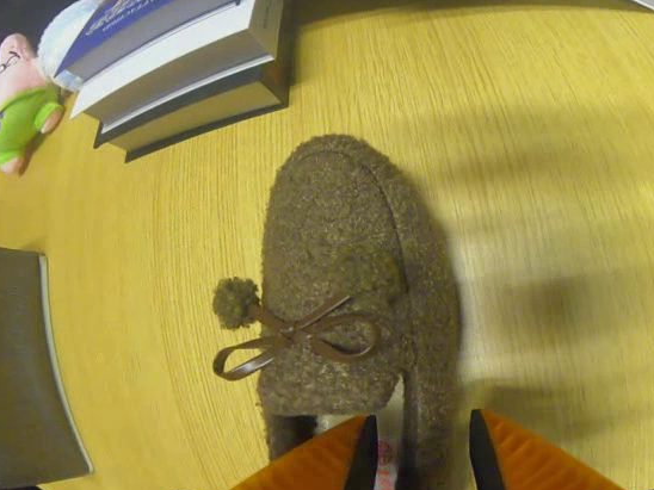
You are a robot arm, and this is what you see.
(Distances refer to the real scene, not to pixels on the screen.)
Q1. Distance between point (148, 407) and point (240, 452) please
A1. About 9.2 cm

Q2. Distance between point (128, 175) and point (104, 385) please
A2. About 20.6 cm

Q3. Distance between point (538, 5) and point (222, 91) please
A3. About 22.4 cm

